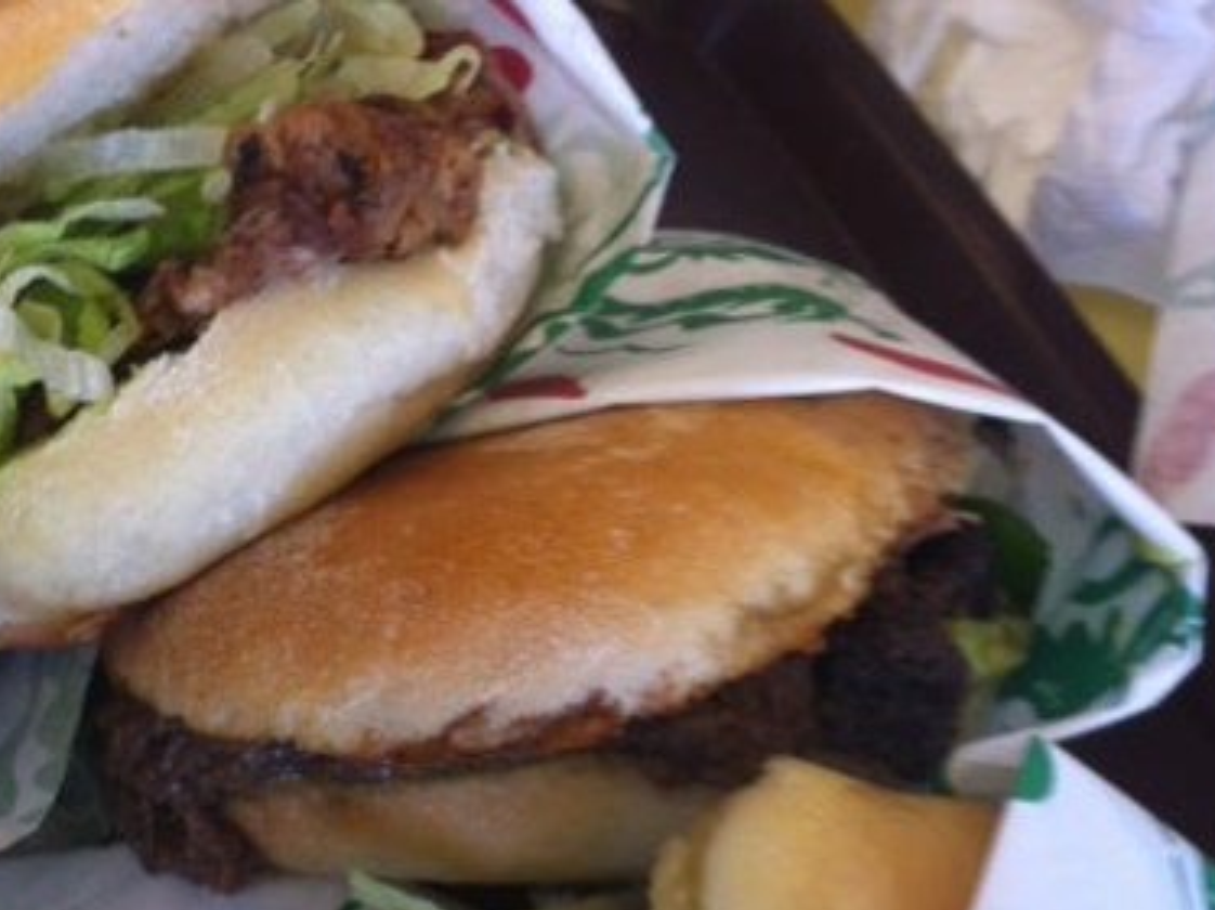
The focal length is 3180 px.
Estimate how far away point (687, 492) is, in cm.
37.4
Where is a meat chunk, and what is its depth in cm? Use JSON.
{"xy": [706, 739], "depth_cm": 37.2}
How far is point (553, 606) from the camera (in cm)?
36.7
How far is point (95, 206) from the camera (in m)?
0.381
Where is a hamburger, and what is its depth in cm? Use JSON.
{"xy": [557, 641], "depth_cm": 36.6}
